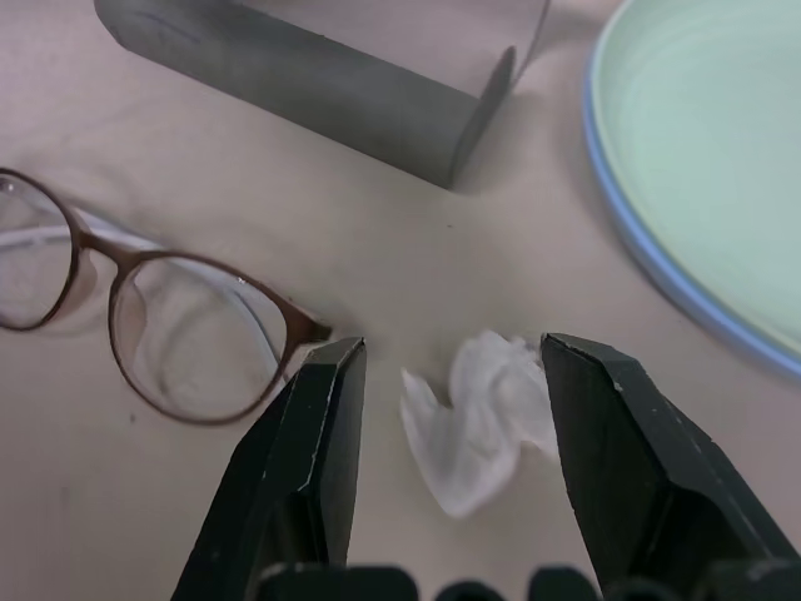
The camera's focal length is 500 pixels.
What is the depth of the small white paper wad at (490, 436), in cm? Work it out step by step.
Real span ≈ 3.8 cm
Edge pixels: (454, 360), (510, 479)
Span in the image = √((510 - 454)² + (479 - 360)²) = 132 px
Depth = focal length · real span / span in the image = 500 · 3.8 / 132 = 14.4 cm
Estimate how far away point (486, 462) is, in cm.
14.0
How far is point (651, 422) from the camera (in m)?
0.067
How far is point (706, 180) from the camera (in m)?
0.177
